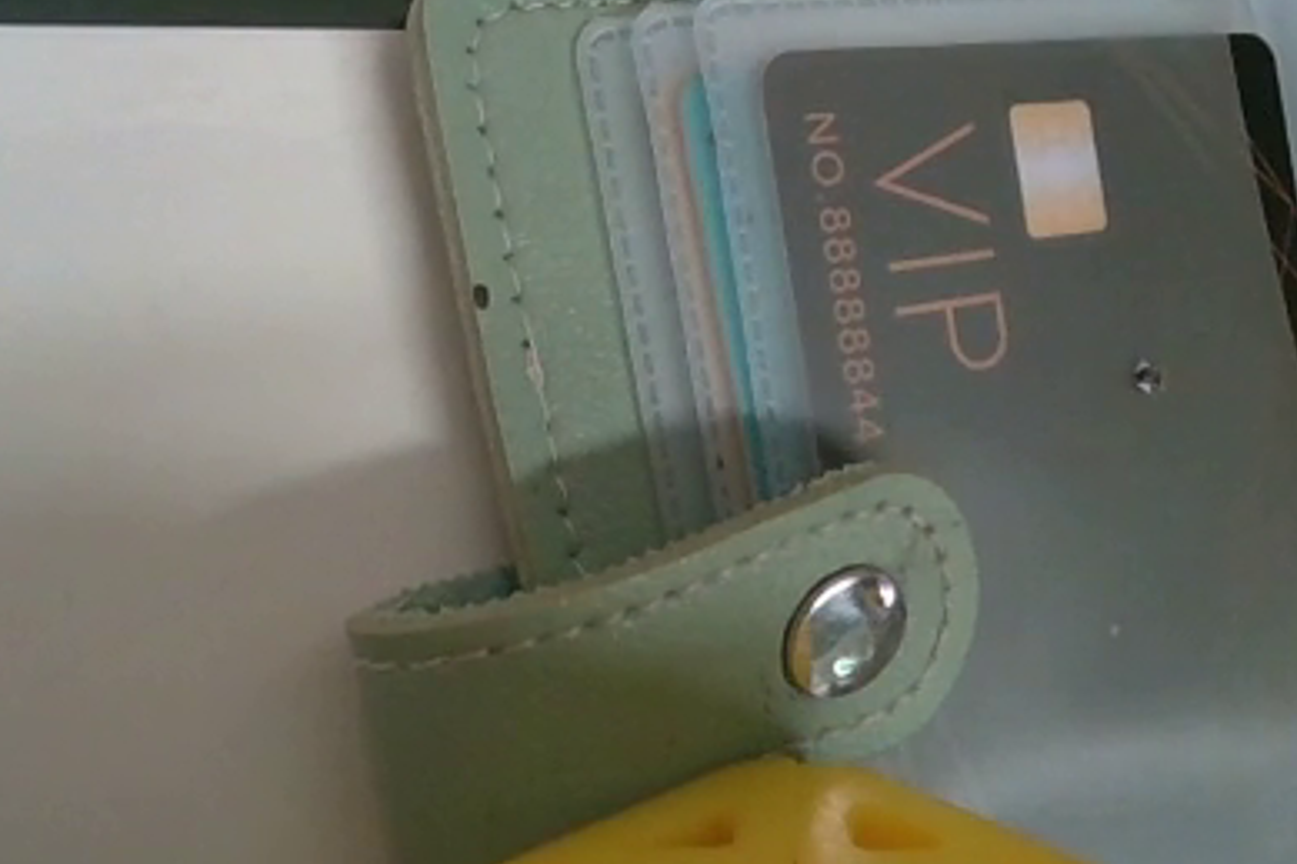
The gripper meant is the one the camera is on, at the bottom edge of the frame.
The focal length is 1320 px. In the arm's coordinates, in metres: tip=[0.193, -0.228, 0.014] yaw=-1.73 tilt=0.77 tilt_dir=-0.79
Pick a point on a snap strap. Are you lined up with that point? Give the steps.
Snap strap: at (851, 625)
Spot straight below the gripper: (749, 810)
Error right in the picture ≈ -0.002 m
Error up in the picture ≈ 0.015 m
Picture right, in the arm's axes = (cos(yaw), sin(yaw)) = (cos(-1.73), sin(-1.73)) = (-0.159, -0.987)
Picture up, in the arm's axes = (-sin(yaw), cos(yaw)) = (0.987, -0.159)
Move = error right × picture right + error up × picture up = -0.002 × (-0.159, -0.987) + 0.015 × (0.987, -0.159) = (0.015, 0.000) m
Target = tip + move = (0.193, -0.228) + (0.015, 0.000) = (0.208, -0.228) m
Distance to move = √(0.015² + 0.000²) = 0.015 m
Lined up (within 0.02 m)? 0.015 < 0.02, so yes
